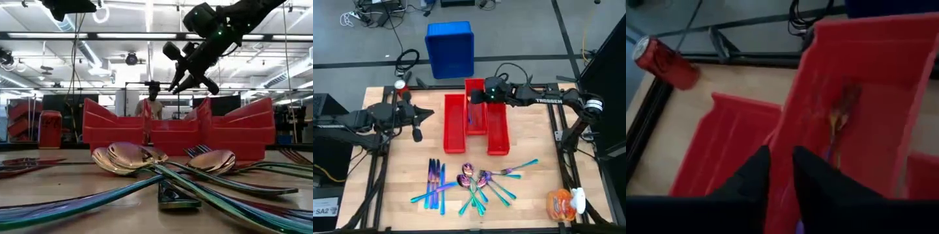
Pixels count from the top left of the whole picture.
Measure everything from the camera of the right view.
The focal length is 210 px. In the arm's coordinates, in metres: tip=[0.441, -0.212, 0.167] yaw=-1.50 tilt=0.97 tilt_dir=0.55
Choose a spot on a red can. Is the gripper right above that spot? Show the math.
Red can: at (666, 62)
Spot straight below the gripper: (849, 189)
Error right in the picture ≈ -0.272 m
Error up in the picture ≈ 0.245 m
Picture right, in the arm's axes = (cos(yaw), sin(yaw)) = (cos(-1.50), sin(-1.50)) = (0.071, -0.997)
Picture up, in the arm's axes = (-sin(yaw), cos(yaw)) = (0.997, 0.071)
Move = error right * picture right + error up * picture up = -0.272 * (0.071, -0.997) + 0.245 * (0.997, 0.071) = (0.225, 0.289) m
Goal = tip + move = (0.441, -0.212) + (0.225, 0.289) = (0.666, 0.077) m
Distance to move = sqrt(0.225^2 + 0.289^2) = 0.366 m
Lined up (within 0.02 m)? 0.366 >= 0.02, so no
